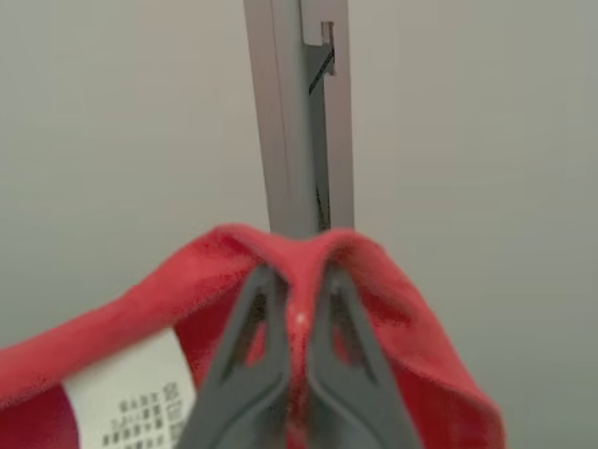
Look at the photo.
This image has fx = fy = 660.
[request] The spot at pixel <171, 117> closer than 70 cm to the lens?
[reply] Yes
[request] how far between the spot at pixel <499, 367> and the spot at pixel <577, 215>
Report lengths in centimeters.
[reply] 13.8 cm
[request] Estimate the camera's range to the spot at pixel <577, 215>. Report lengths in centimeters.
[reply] 43.1 cm
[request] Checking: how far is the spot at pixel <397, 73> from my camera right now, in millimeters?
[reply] 415 mm
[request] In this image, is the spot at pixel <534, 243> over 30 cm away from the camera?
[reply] Yes
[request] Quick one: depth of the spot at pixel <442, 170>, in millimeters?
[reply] 437 mm
